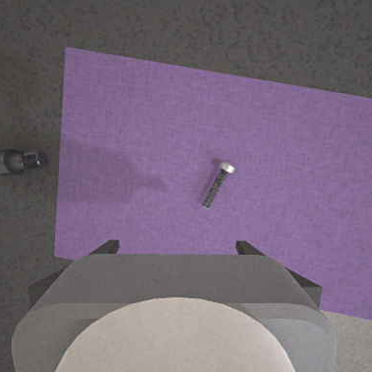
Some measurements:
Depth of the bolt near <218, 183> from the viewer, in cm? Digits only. 24.6
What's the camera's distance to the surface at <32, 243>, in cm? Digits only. 29.1
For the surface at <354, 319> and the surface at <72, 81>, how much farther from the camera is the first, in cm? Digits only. 83.1
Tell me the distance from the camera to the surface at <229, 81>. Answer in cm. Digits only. 23.6
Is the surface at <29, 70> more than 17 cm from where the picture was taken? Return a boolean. True
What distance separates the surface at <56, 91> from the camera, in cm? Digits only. 24.9
